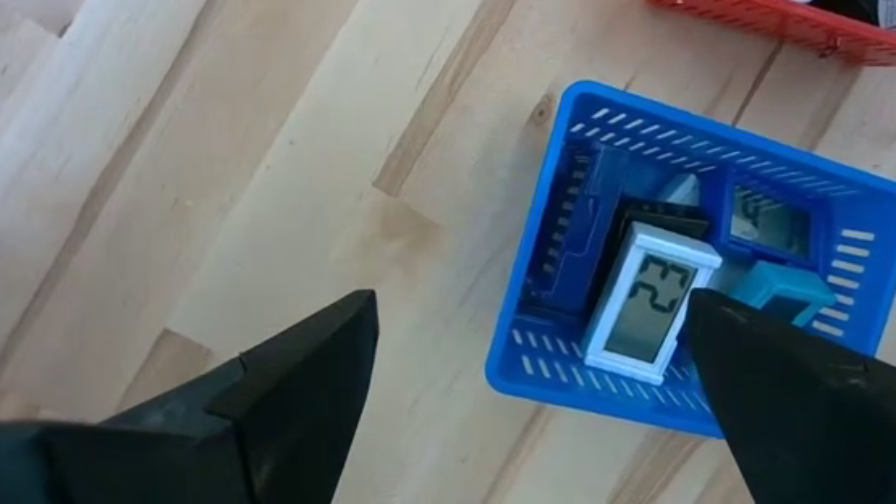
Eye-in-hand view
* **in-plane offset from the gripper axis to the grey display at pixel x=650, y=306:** 6 centimetres right, 5 centimetres down
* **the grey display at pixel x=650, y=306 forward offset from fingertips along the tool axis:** 9 centimetres
